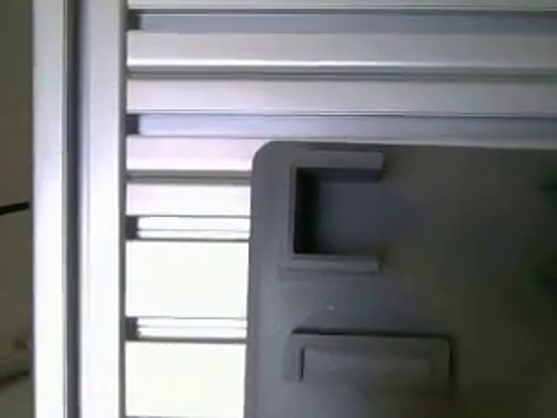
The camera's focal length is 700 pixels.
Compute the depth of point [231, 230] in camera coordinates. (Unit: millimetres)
272 mm
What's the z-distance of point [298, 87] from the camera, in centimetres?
27.3 cm
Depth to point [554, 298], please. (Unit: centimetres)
25.1 cm
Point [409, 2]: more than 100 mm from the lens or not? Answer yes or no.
yes
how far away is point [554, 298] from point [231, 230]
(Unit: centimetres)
12.5 cm
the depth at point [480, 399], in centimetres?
25.1 cm
